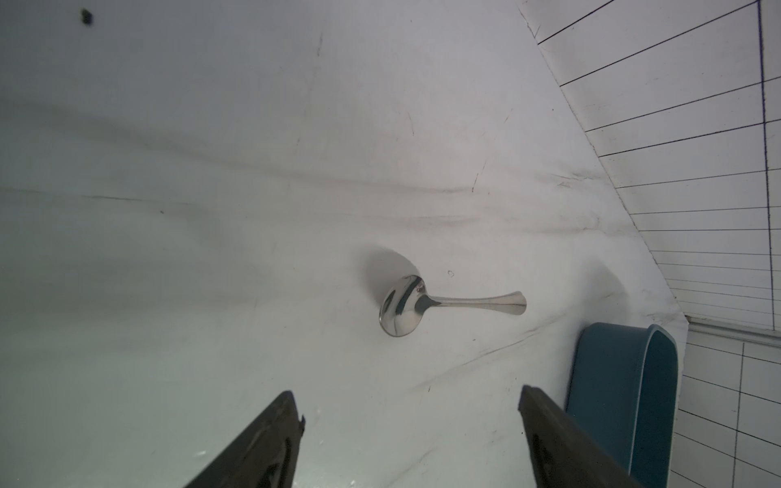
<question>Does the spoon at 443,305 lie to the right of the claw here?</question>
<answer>yes</answer>
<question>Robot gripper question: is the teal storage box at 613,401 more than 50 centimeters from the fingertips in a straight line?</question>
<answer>no</answer>
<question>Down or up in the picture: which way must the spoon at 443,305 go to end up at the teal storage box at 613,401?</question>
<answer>down</answer>
